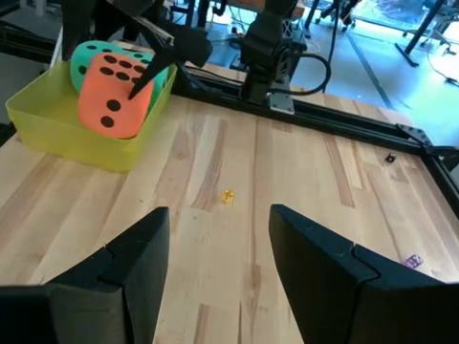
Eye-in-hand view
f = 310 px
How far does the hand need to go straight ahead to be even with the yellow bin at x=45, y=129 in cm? 31.6
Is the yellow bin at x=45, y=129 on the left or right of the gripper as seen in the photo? left
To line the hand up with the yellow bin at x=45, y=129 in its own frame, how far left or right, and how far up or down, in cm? 21.5 to the left / 3.8 down
